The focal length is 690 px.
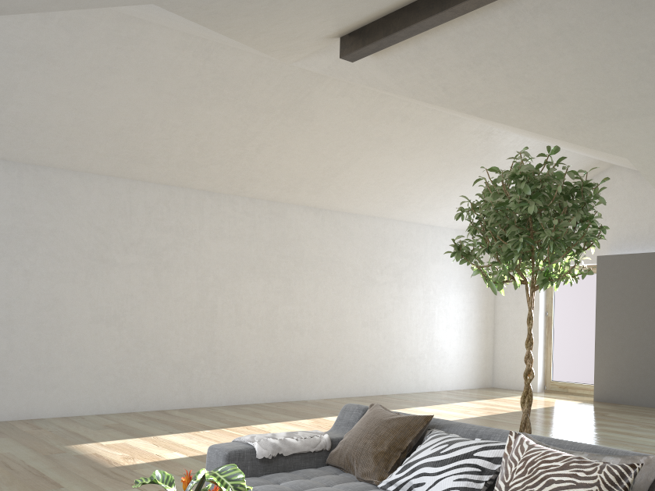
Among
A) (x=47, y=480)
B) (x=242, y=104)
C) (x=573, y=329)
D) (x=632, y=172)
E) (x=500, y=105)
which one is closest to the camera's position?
(x=47, y=480)

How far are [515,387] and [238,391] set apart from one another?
17.1 ft

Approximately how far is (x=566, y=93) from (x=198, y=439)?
4.58 m

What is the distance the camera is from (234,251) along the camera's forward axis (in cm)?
931

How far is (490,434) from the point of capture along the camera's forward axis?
2.95 m

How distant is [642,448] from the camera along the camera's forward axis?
621 centimetres

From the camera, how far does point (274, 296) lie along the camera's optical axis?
9619mm

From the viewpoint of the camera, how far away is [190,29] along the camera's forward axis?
5.55m

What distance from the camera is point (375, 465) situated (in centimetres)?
307

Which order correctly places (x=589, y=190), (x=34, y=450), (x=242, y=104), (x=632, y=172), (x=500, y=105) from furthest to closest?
(x=632, y=172), (x=242, y=104), (x=500, y=105), (x=34, y=450), (x=589, y=190)

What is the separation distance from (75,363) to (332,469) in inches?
215

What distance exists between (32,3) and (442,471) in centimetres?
273

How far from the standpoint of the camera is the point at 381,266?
35.5 ft

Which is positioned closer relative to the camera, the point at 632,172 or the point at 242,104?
the point at 242,104

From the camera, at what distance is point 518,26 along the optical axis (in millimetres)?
5527

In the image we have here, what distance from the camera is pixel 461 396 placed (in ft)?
34.9

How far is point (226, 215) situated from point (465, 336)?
4921mm

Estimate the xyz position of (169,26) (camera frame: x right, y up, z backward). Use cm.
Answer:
(-133, 184, -629)

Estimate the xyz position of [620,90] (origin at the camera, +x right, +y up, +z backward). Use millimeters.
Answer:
(2433, 1283, -5756)

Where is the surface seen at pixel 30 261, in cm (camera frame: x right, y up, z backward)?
(-321, -19, -784)

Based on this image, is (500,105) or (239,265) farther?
(239,265)

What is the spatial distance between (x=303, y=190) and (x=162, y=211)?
6.25 ft

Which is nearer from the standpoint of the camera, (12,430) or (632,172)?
(12,430)
